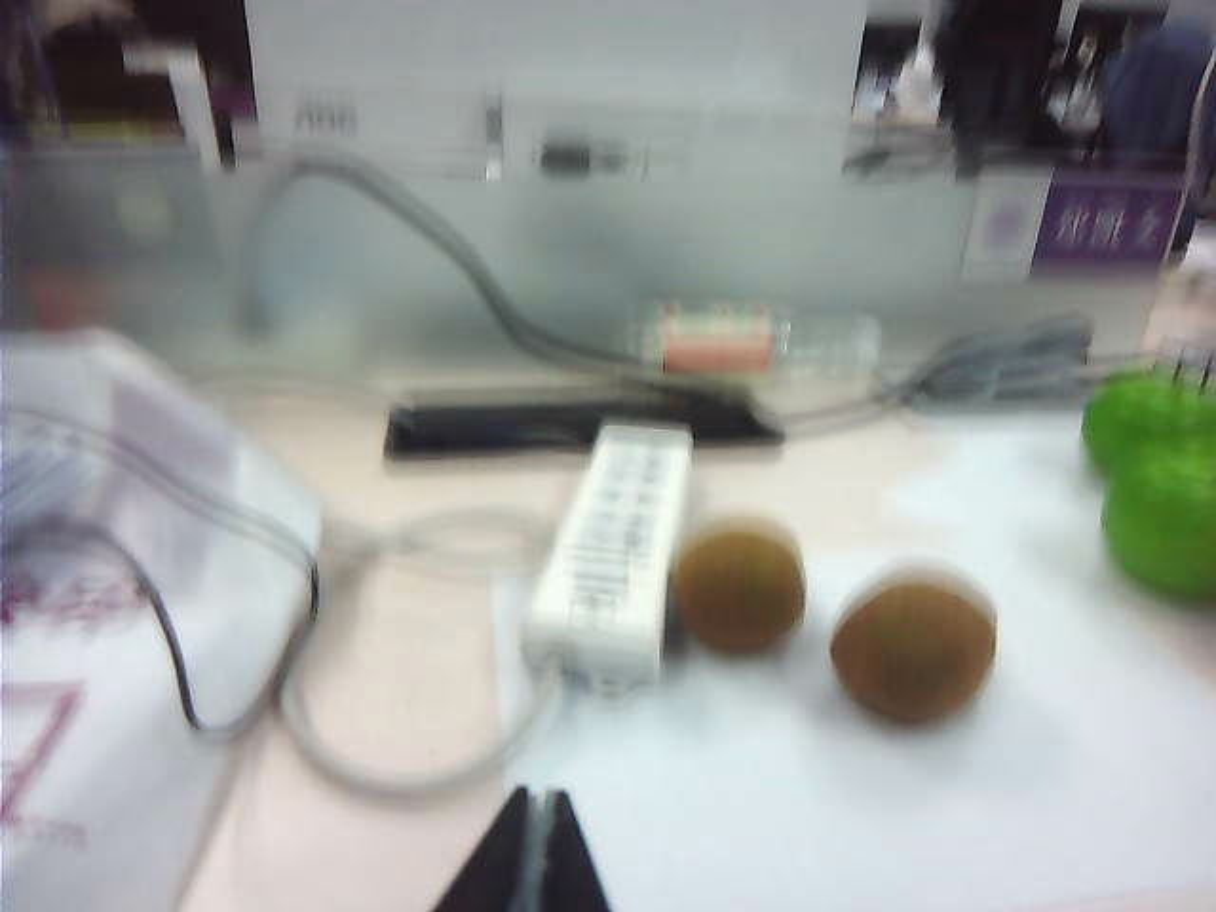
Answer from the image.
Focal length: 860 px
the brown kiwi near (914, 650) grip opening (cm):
5.6
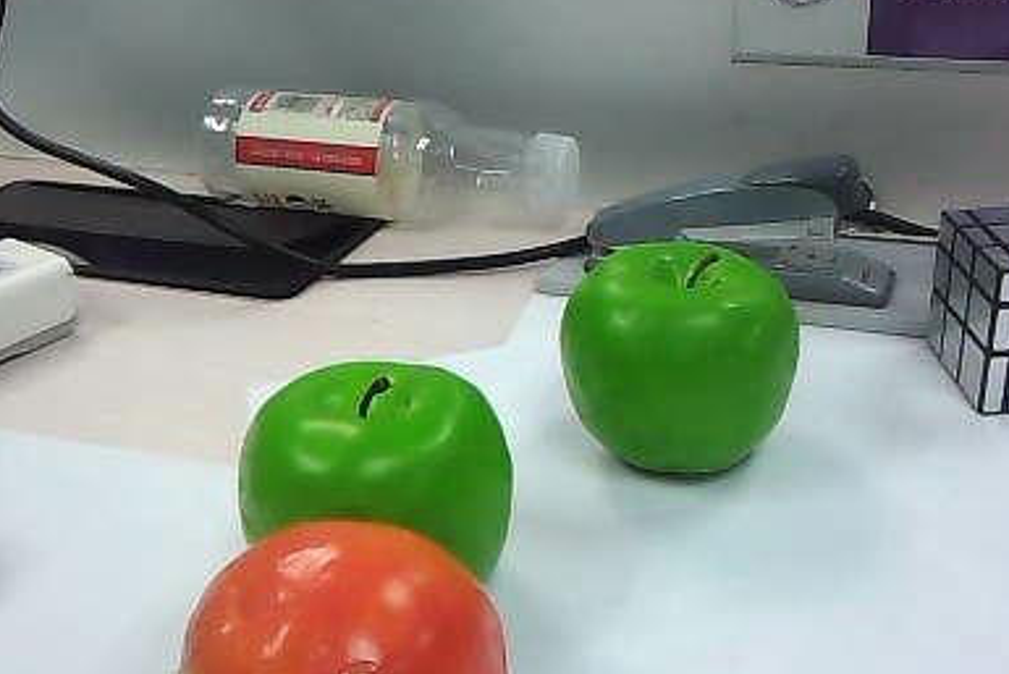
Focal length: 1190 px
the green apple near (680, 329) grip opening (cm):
7.6
